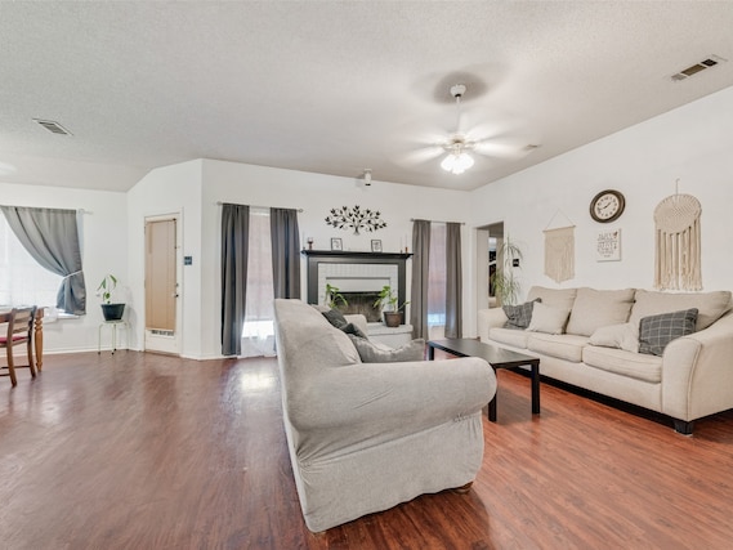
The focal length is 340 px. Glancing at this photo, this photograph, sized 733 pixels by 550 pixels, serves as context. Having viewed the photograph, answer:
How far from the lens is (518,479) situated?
6.16 feet

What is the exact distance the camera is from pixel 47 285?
5.52m

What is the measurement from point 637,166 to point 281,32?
12.0 ft

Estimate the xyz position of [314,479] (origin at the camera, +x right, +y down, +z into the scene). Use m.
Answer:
(-0.22, 0.87, 1.48)

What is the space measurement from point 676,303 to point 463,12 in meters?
2.95

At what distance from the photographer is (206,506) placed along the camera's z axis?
5.67 ft

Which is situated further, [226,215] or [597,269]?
[226,215]

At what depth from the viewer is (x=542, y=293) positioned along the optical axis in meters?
4.38

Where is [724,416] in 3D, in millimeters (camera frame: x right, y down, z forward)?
(2878, 1136, 2614)

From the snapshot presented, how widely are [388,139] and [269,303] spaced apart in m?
2.85

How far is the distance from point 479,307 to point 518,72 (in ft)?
14.6

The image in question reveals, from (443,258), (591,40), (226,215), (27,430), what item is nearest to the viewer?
(591,40)

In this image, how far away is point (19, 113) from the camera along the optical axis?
346cm

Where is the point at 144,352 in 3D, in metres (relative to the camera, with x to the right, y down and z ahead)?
(-3.30, 1.16, 5.32)

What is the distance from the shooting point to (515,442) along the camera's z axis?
2.30 metres

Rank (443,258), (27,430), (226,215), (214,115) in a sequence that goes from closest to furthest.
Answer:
(27,430) → (214,115) → (226,215) → (443,258)

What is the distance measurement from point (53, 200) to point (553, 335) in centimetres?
735

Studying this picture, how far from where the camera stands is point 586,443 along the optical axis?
2259 millimetres

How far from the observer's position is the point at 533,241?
4.87 m

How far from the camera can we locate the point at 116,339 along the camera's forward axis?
559 cm

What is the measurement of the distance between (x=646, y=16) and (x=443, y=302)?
456cm

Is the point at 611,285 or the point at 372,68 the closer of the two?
the point at 372,68

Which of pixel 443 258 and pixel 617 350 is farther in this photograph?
pixel 443 258
